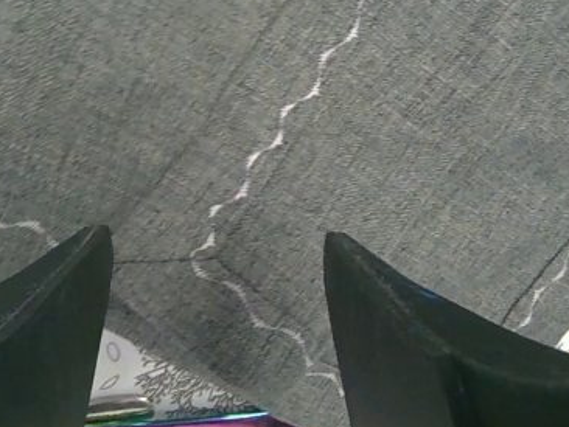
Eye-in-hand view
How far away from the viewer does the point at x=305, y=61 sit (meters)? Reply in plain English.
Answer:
The camera sees the point at x=305, y=61 at a depth of 0.194 m.
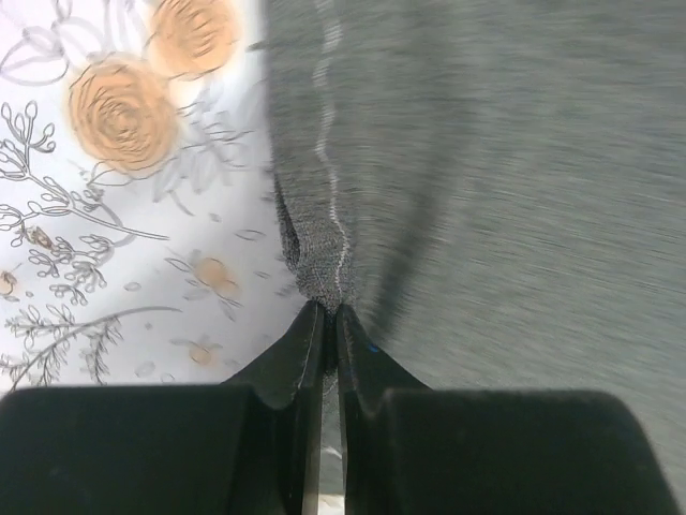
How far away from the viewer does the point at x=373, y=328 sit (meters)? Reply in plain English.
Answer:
The camera sees the point at x=373, y=328 at a depth of 0.182 m.
